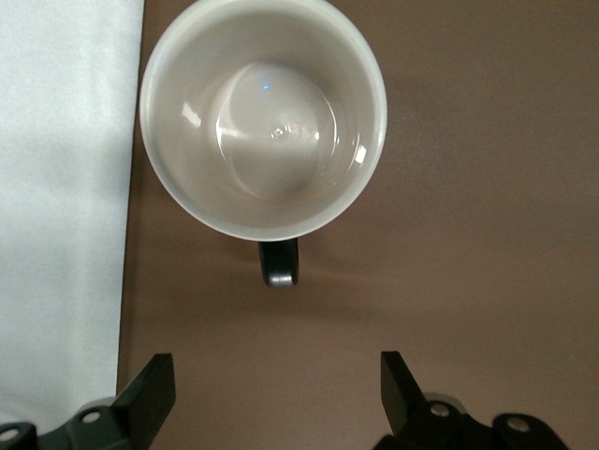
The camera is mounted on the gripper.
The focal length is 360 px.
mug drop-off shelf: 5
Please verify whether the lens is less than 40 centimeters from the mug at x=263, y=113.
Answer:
Yes
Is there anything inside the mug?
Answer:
No, it looks empty.
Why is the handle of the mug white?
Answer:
The handle is not white; it is black.
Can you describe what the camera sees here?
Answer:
A mug with a pale, glossy inside and a dark handle sits on a brown surface, seen from above. A pale, flat area runs down the left side. Two black gripper fingers reach in from the bottom corners.
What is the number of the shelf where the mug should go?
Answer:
The mug should go on shelf 5.
